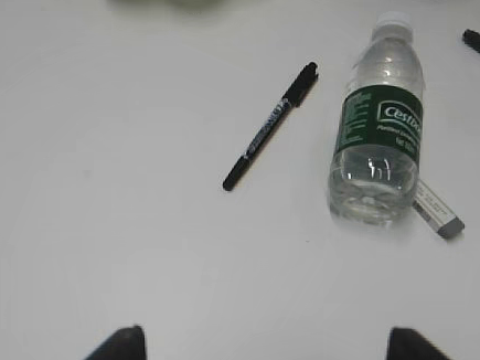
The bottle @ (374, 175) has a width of 0.05 m.
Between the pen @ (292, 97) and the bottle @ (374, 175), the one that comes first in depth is the bottle.
